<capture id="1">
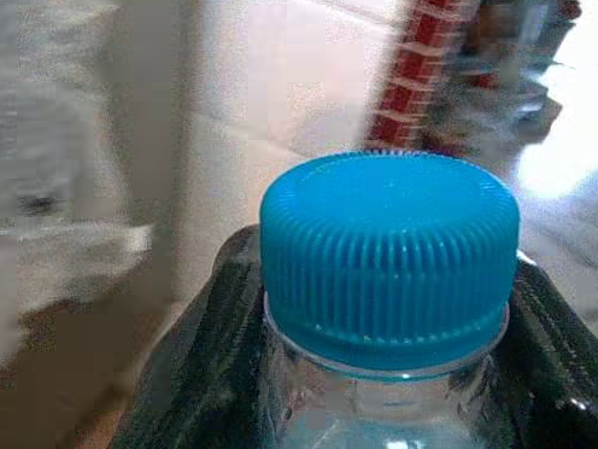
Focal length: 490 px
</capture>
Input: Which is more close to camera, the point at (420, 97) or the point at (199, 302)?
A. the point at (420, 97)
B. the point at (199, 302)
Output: B.
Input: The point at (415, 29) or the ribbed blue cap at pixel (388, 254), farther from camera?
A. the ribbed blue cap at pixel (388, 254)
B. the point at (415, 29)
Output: B.
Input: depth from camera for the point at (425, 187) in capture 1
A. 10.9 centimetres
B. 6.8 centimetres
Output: B.
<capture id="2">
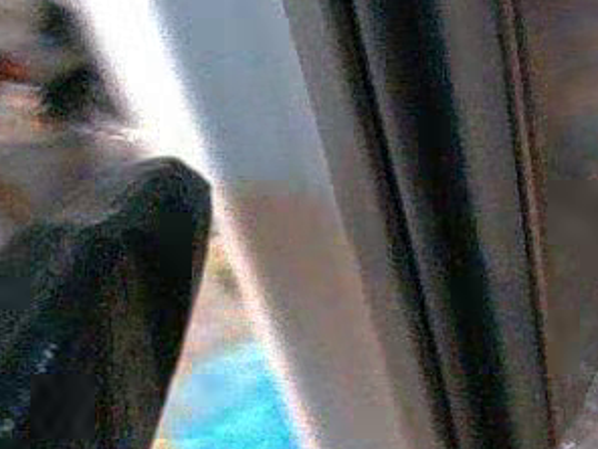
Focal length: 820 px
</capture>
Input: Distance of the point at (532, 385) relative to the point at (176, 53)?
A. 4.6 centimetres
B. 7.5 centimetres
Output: B.
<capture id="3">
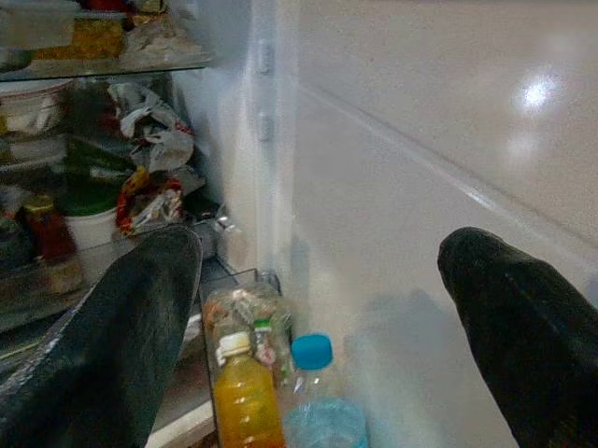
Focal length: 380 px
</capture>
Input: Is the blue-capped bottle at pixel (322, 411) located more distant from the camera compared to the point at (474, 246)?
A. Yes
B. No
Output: A.
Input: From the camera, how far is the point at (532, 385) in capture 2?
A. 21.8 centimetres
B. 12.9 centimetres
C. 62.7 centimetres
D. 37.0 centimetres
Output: B.
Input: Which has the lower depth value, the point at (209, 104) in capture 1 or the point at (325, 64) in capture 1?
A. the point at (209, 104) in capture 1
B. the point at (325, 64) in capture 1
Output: B.
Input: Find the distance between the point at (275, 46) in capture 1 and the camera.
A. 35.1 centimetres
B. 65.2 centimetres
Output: B.
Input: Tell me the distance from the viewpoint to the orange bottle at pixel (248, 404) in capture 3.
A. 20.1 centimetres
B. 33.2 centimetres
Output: B.
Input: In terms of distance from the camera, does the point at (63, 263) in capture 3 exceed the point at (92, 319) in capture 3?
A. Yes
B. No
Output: A.
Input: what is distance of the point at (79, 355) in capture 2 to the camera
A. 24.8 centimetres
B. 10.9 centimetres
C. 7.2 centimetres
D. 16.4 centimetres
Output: C.
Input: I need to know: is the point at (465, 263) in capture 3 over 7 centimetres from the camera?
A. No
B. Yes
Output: B.
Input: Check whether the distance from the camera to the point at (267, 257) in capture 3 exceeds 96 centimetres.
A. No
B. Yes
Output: A.
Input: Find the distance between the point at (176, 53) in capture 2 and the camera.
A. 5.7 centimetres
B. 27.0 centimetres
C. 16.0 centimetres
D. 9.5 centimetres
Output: D.
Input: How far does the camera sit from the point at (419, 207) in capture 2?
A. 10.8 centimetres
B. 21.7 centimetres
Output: A.
